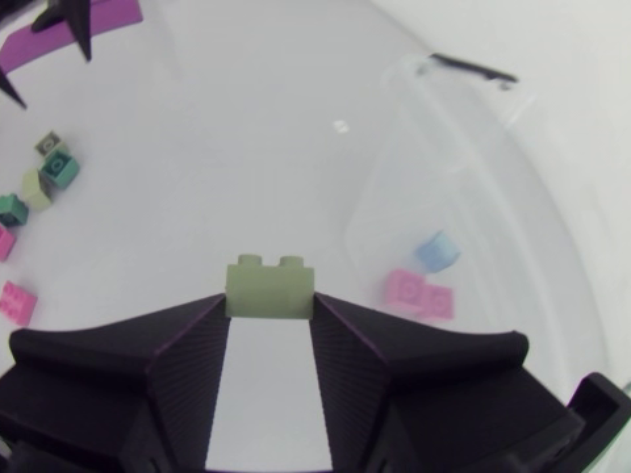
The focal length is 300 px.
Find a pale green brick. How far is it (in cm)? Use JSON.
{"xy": [268, 288], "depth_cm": 10.0}
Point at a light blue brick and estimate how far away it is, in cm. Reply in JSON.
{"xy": [435, 250], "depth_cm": 14.6}
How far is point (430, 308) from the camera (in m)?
0.225
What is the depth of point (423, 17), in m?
0.499
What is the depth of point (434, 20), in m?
0.477
